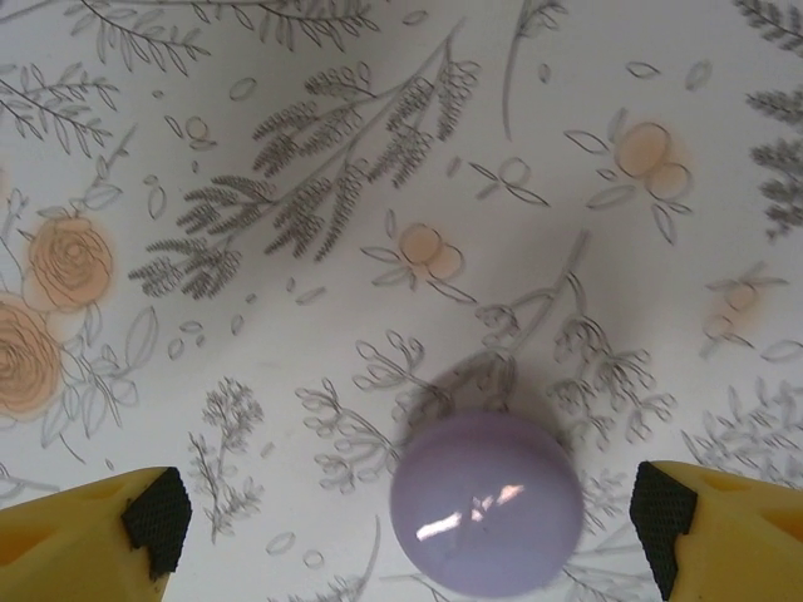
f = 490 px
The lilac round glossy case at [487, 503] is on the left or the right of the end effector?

right

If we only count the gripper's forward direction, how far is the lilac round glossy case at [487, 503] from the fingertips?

17 millimeters

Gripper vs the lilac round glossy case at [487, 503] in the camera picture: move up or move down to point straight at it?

down

